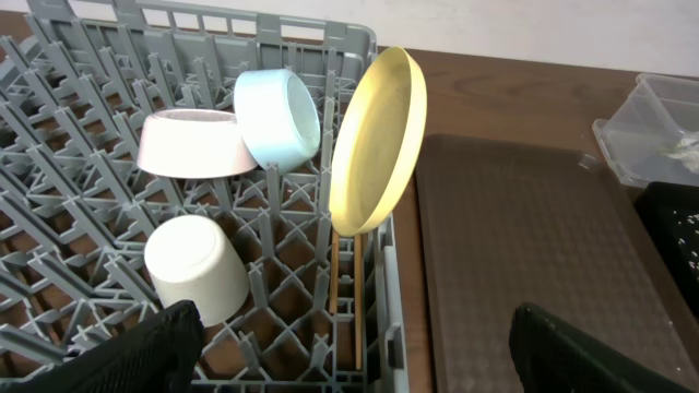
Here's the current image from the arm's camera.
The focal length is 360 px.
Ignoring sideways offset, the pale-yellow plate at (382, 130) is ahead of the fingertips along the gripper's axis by 28.8 centimetres.
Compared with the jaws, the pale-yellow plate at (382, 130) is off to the right.
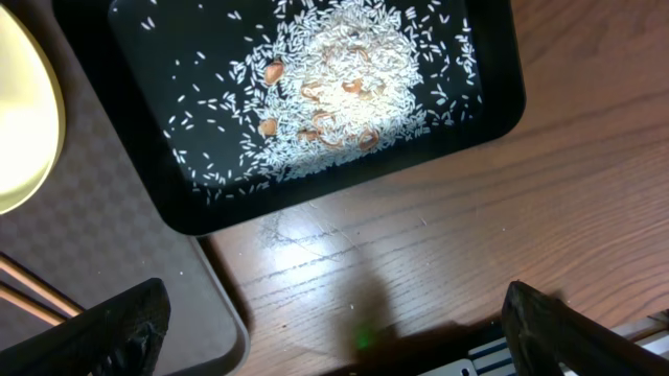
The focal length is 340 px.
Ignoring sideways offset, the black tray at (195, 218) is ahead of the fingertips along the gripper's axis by 16.5 centimetres.
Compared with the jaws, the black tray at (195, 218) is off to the left.
